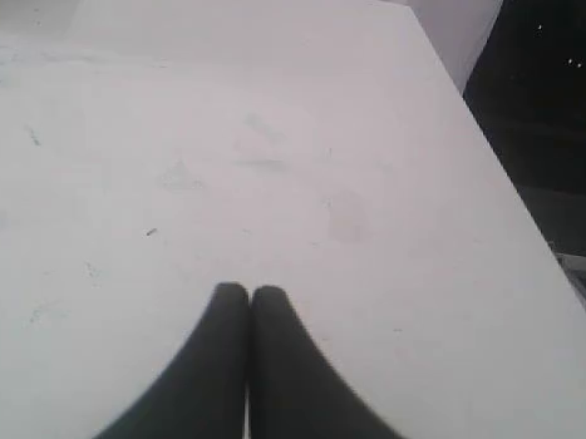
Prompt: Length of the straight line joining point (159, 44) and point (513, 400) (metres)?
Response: Straight line: 0.365 metres.

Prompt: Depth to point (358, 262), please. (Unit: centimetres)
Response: The depth is 36.1 centimetres.

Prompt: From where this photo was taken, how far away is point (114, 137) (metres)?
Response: That's 0.390 metres.

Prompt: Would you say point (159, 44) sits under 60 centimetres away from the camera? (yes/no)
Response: yes

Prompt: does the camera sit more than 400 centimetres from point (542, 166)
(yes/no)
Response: no

